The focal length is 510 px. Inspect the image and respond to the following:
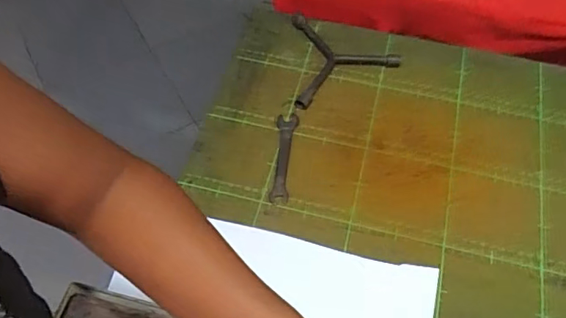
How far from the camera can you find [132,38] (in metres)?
1.992

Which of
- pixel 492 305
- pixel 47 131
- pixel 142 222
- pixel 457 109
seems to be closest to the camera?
pixel 47 131

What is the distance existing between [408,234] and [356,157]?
111 mm

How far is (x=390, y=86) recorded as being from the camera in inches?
26.36

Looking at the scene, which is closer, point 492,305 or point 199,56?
point 492,305

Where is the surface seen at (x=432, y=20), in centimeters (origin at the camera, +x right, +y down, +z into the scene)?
(22.3, -20.5, 76.4)

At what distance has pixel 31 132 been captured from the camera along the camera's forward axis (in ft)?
1.065

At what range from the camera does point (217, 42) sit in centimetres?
191.8

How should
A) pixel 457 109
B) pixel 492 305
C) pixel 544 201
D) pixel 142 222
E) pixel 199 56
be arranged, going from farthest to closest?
pixel 199 56
pixel 457 109
pixel 544 201
pixel 492 305
pixel 142 222

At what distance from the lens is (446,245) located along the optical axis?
552mm

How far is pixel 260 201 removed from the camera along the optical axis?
0.575 meters

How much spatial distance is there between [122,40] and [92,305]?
1693mm

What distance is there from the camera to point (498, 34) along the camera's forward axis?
2.465 ft

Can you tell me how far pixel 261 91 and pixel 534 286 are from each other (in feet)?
1.268

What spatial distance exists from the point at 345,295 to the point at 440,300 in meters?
0.097

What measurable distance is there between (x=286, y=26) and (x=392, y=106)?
0.189 m

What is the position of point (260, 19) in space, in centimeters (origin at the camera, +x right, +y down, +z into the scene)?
(-3.2, -19.8, 72.8)

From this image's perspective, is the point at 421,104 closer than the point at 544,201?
No

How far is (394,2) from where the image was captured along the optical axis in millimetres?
751

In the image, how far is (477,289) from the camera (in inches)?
20.78

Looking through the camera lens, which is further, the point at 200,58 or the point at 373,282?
the point at 200,58

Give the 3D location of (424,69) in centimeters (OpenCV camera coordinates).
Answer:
(18.6, -11.8, 67.6)

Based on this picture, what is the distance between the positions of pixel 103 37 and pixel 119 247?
1.812 m
